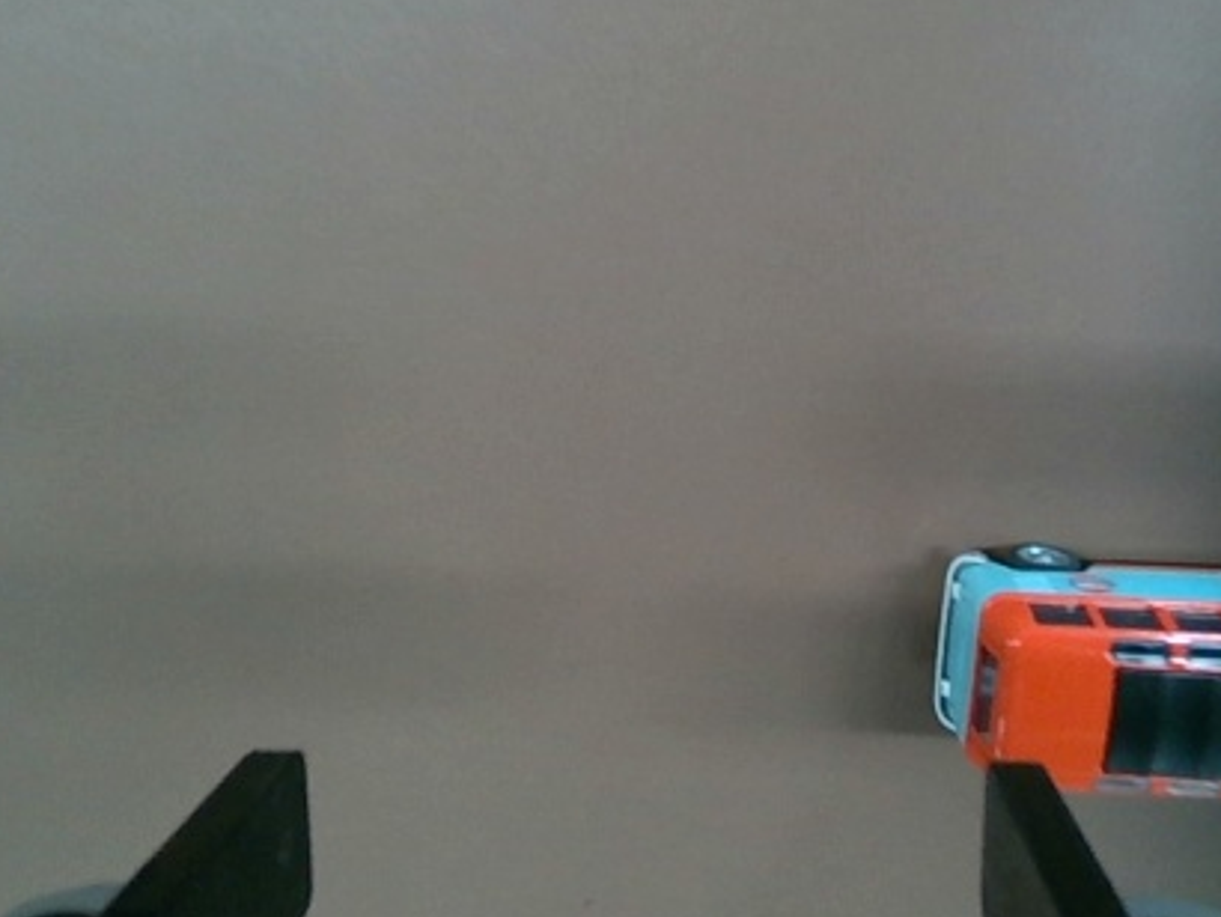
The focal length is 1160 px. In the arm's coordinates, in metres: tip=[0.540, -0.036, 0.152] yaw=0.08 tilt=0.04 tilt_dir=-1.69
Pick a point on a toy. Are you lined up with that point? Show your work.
Toy: pixel (1136, 677)
Where the gripper would land: (689, 498)
Error right in the picture ~ 0.106 m
Error up in the picture ~ -0.031 m
Picture right, in the arm's axes = (cos(yaw), sin(yaw)) = (cos(0.08), sin(0.08)) = (0.997, 0.080)
Picture up, in the arm's axes = (-sin(yaw), cos(yaw)) = (-0.080, 0.997)
Move = error right * picture right + error up * picture up = 0.106 * (0.997, 0.080) + (-0.031) * (-0.080, 0.997) = (0.108, -0.022) m
Target = tip + move = (0.540, -0.036) + (0.108, -0.022) = (0.648, -0.058) m
Length of the move = sqrt(0.108**2 + (-0.022)**2) = 0.110 m
Lined up (within 0.02 m)? 0.110 >= 0.02, so no
